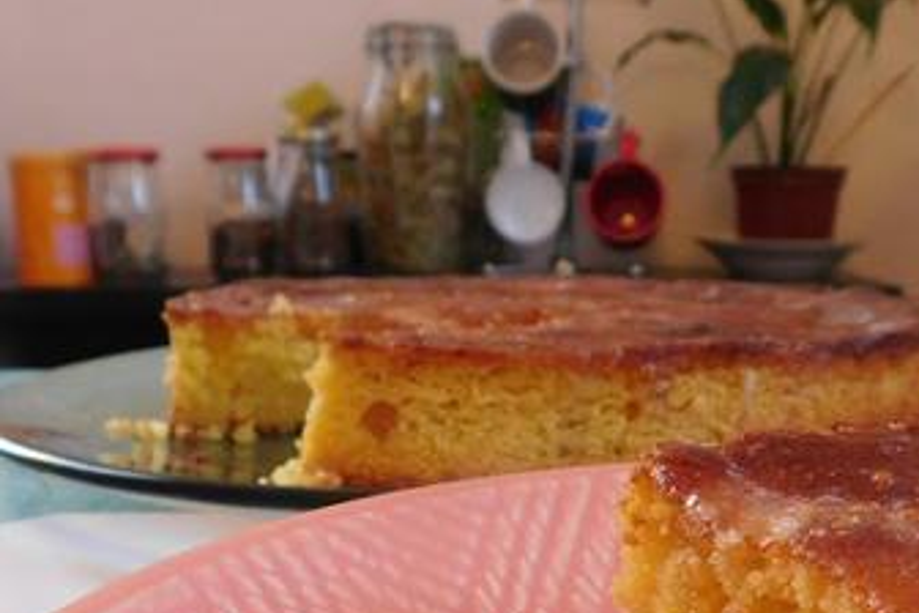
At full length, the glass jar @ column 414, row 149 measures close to 0.24 meters.
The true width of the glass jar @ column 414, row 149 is 0.10 meters.
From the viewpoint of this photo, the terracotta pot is 2.20 meters away.
